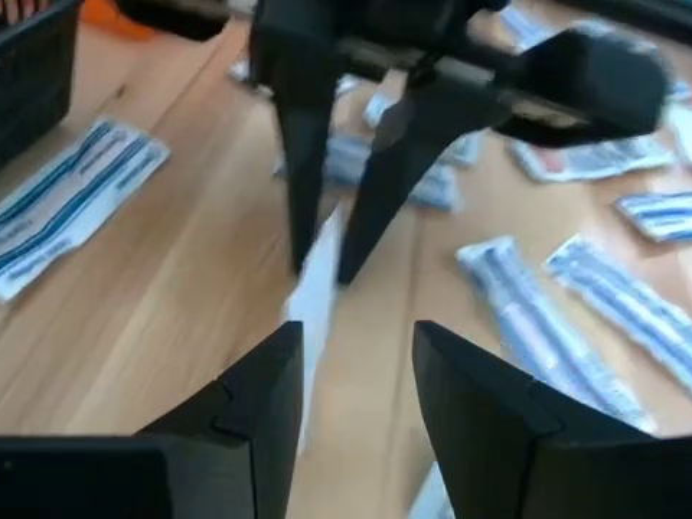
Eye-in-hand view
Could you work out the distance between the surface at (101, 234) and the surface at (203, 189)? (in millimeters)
~45 millimeters
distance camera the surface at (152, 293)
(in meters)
~0.155 meters
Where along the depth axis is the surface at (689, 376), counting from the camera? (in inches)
~7.6 inches
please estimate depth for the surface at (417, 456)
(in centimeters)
~14.4 centimeters
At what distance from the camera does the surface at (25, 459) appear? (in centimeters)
~3.3 centimeters
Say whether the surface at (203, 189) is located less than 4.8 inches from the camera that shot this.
nope
